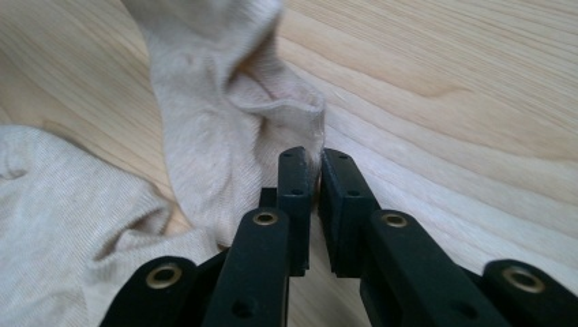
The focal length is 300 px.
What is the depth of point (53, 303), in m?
0.10
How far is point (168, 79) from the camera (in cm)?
15.0
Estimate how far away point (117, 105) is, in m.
0.15
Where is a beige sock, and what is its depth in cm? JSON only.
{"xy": [241, 109], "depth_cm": 11.4}
